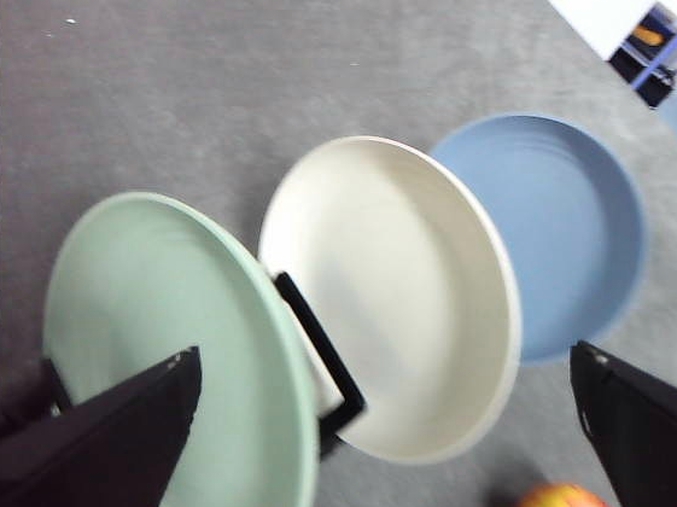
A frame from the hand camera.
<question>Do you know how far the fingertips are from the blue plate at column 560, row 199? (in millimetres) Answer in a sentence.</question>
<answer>The separation between the fingertips and the blue plate at column 560, row 199 measures 341 millimetres.</answer>
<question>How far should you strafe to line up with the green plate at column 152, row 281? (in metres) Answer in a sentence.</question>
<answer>In the left-right direction, the green plate at column 152, row 281 is displaced from the claw by 0.122 metres to the left.</answer>
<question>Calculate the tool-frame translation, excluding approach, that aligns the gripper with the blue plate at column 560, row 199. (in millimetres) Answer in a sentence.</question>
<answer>Aligning the claw with the blue plate at column 560, row 199 in the gripper's frame takes 137 millimetres to the right and 42 millimetres down.</answer>
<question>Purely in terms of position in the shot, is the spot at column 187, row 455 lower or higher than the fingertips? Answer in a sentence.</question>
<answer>The spot at column 187, row 455 is lower in the shot.</answer>
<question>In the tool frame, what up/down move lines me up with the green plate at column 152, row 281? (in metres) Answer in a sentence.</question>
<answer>For the arm to point straight at the green plate at column 152, row 281, its up/down shift in the end effector's frame is 0.042 metres down.</answer>
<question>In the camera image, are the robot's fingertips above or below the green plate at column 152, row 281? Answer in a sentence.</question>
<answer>In the camera image, the robot's fingertips are below the green plate at column 152, row 281.</answer>
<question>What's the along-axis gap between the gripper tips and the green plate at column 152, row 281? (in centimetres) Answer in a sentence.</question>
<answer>In the pointing direction, the distance still to close between the jaws and the green plate at column 152, row 281 is 14.6 centimetres.</answer>
